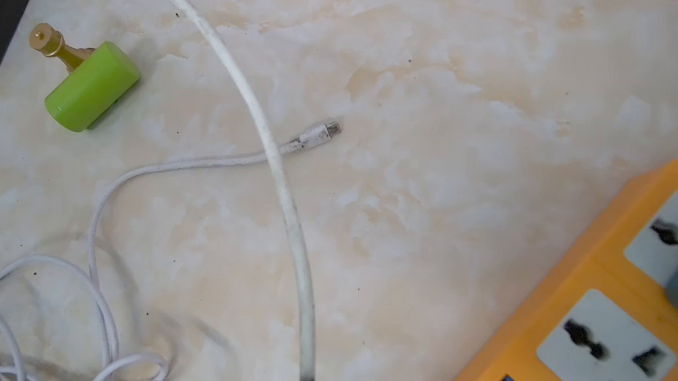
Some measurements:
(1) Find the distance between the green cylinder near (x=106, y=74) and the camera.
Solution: 9.9 in
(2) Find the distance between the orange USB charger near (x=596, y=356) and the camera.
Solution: 5.7 in
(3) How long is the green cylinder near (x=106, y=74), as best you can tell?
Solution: 2.4 in
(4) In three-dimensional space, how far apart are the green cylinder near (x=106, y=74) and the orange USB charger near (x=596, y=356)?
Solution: 11.5 in
